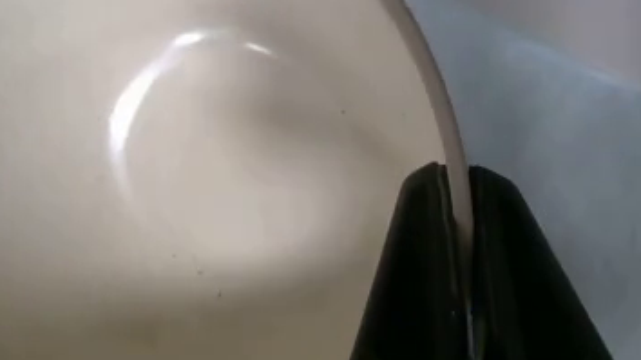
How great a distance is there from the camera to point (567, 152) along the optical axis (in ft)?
1.763

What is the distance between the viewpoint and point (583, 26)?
1.437 feet

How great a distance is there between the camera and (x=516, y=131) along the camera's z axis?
54.8 cm

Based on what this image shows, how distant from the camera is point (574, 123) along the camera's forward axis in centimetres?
53.2

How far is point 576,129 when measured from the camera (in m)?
0.532

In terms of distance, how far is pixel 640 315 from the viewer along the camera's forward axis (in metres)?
0.536

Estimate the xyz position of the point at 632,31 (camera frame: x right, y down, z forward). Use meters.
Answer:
(0.240, -0.115, 0.428)

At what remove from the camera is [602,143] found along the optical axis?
0.528 meters

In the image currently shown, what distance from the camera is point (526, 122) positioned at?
0.544 m

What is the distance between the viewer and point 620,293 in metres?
0.538

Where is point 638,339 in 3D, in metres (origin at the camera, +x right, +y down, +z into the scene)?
(0.314, 0.158, 0.539)
